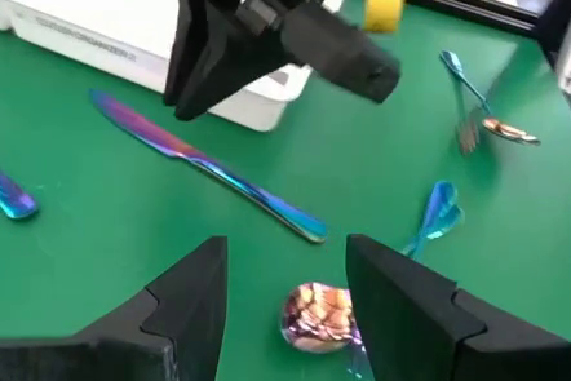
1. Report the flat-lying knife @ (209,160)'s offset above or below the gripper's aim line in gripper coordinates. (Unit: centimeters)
Move 4.3 cm down.
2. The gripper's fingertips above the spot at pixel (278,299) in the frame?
Yes.
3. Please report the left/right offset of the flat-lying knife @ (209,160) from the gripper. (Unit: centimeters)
Approximately 4.5 cm to the left.
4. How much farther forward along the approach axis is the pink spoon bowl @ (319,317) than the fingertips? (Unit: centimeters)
Still 11.1 cm.
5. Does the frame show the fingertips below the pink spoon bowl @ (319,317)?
No.
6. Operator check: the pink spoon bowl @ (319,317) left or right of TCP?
right
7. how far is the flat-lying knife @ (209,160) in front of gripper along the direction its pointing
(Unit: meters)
That'd be 0.231 m.
